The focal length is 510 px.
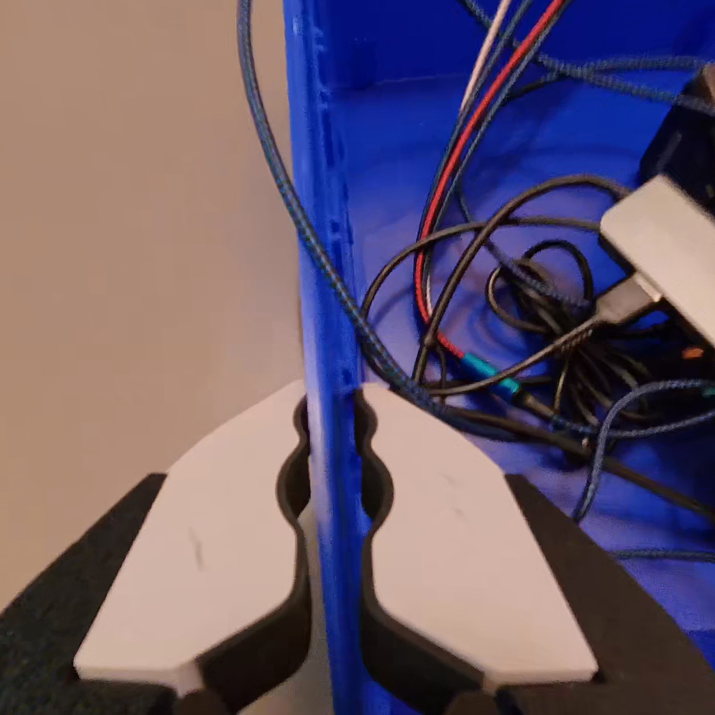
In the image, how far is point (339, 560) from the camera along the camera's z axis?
10.7cm

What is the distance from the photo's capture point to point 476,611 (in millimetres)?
66

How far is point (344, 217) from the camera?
0.745 ft

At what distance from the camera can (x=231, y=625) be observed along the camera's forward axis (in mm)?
63

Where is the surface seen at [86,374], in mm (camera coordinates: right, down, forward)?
(-119, 9, 222)

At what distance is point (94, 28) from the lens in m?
0.295

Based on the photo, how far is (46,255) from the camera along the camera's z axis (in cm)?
24.5

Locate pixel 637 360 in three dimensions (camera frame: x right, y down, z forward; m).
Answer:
(0.105, 0.003, 0.200)

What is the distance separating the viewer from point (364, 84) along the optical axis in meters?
0.270

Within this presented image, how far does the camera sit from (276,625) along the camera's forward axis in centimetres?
6.4

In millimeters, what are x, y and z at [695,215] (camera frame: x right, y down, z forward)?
(108, -43, 178)

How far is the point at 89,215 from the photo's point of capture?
9.95 inches
